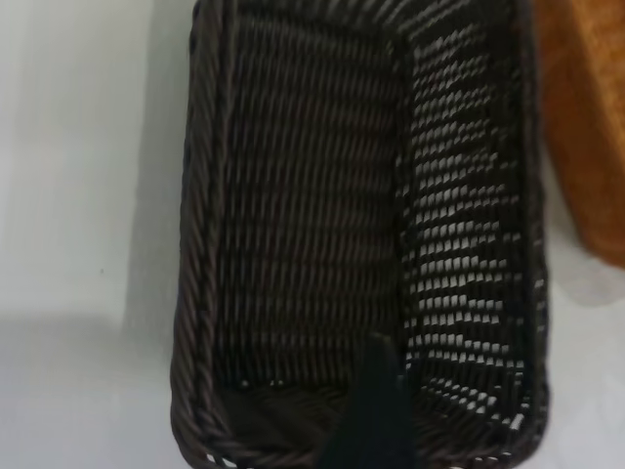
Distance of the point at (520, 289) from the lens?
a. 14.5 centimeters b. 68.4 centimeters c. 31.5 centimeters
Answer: c
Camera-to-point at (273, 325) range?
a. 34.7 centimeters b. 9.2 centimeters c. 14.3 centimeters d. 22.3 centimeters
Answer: a
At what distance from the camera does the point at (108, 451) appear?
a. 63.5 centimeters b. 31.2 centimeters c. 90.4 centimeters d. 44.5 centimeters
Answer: b
